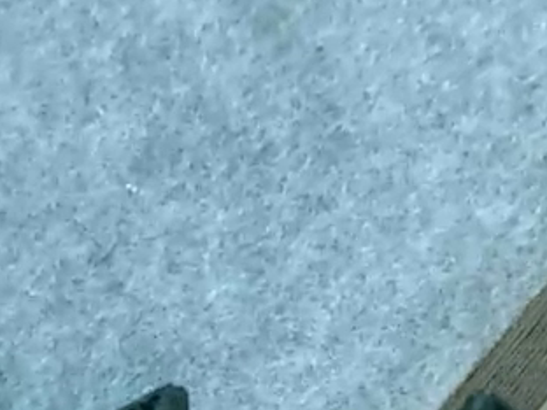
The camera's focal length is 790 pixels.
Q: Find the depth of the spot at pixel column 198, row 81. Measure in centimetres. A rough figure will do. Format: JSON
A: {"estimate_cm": 17}
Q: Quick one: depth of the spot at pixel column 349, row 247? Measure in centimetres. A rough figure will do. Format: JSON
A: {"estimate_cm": 18}
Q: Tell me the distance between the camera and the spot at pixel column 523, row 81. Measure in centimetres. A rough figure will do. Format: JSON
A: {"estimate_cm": 19}
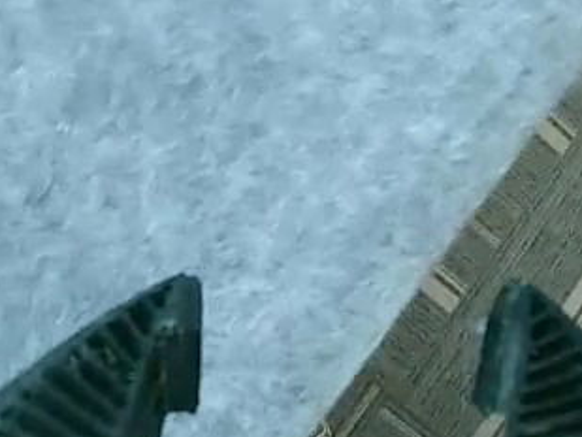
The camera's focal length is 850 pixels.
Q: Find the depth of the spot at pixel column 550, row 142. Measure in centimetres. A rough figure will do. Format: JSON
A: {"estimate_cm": 128}
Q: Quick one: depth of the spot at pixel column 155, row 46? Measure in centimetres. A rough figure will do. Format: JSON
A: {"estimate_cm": 18}
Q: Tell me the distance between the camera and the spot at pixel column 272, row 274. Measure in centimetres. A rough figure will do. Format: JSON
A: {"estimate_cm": 20}
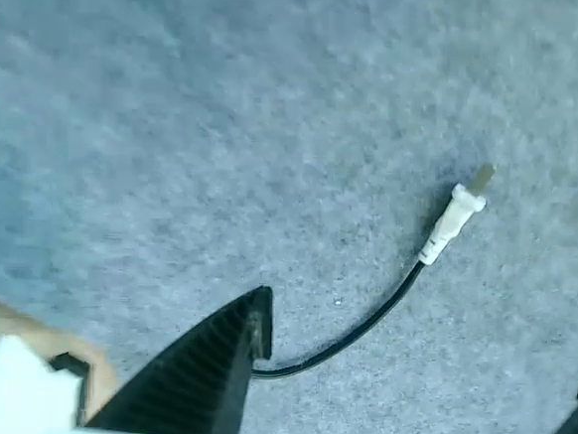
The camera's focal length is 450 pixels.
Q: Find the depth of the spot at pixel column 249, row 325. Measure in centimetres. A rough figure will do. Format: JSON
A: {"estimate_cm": 11}
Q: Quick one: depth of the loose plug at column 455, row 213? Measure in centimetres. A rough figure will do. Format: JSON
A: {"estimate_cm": 21}
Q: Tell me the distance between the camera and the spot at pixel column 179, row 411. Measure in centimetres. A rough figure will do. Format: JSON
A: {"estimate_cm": 9}
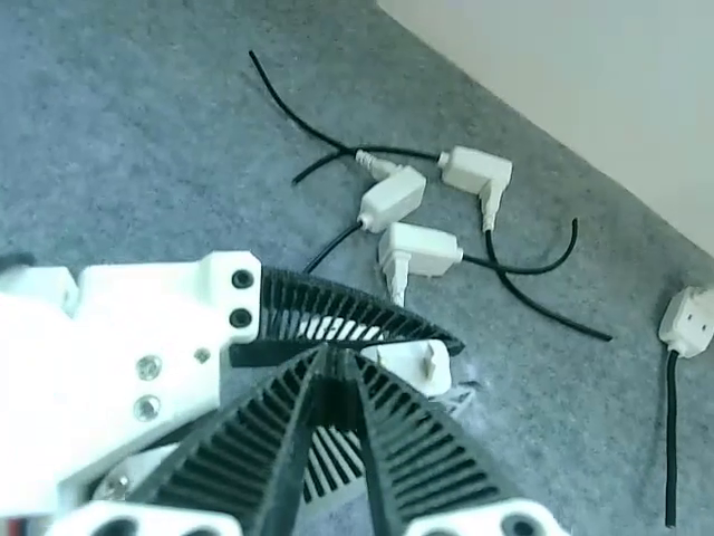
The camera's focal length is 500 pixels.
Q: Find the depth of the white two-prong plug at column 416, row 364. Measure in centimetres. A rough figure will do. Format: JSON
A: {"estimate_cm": 16}
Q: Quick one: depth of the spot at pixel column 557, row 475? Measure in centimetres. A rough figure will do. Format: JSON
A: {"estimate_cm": 30}
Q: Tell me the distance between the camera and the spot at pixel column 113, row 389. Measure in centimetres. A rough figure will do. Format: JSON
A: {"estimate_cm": 12}
